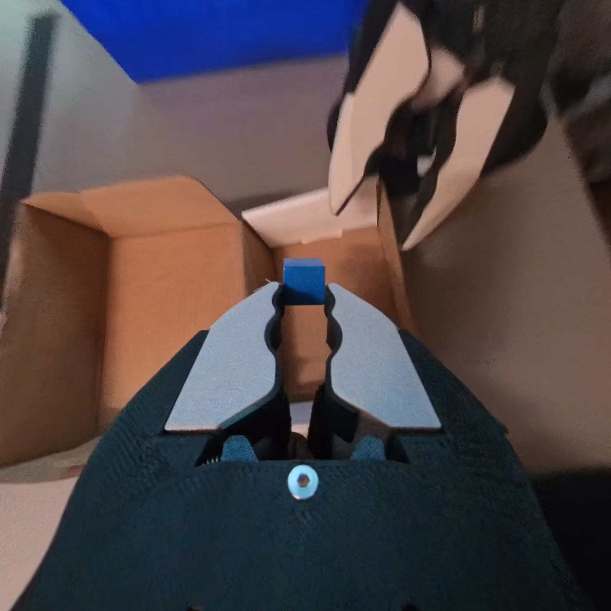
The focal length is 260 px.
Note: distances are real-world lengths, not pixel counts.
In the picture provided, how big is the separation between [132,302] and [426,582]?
0.659ft

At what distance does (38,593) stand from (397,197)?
0.905 ft

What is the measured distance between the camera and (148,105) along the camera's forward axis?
1.023 ft

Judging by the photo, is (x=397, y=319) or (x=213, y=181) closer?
(x=397, y=319)

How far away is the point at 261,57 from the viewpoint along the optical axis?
28.6cm

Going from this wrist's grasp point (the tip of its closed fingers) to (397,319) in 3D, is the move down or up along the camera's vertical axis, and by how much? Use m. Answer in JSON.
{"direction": "down", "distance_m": 0.021}

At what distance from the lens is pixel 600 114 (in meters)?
0.259

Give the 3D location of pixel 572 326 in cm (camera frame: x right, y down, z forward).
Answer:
(20.6, 1.6, 19.8)

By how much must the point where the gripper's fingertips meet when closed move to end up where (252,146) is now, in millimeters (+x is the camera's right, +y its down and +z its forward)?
(-57, -162, 133)

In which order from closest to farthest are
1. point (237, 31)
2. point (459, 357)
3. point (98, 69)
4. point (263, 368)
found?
point (263, 368)
point (459, 357)
point (237, 31)
point (98, 69)

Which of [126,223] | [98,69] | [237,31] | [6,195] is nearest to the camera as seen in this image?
[126,223]

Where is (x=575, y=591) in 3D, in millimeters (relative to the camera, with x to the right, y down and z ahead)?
(42, 45, 40)

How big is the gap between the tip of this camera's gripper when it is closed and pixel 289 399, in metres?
0.114

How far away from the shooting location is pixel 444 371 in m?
0.077

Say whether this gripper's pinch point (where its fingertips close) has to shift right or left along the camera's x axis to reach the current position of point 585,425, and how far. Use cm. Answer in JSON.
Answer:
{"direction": "right", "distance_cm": 20.1}

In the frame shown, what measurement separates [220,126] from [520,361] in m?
0.369

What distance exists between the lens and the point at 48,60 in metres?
0.357

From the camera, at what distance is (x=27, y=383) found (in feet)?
0.455

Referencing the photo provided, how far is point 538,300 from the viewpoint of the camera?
0.205m

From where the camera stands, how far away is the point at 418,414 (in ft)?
0.214

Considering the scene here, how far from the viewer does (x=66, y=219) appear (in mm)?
170

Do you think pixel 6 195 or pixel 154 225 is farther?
pixel 6 195

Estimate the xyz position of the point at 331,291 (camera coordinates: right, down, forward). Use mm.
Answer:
(12, -7, 117)

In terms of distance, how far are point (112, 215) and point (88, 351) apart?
9.1 centimetres

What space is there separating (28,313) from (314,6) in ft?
1.123

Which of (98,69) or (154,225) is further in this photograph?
(98,69)

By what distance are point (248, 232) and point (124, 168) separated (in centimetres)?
21.4
